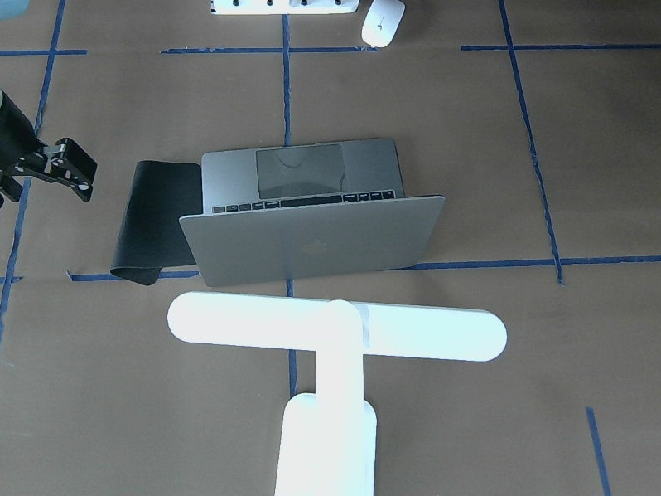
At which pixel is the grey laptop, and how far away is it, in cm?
(270, 216), 65.1 cm
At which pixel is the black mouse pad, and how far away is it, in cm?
(151, 238), 83.8 cm
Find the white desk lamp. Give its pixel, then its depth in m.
(327, 443), 0.423 m
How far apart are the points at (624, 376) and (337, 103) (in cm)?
59.1
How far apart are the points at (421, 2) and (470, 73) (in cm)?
17.6
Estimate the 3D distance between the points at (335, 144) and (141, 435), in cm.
50.0
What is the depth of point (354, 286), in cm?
83.3
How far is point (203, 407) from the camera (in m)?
0.755
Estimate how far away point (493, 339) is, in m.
0.463
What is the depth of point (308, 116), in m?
0.946
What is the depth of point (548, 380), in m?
0.786
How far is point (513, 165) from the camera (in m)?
0.922
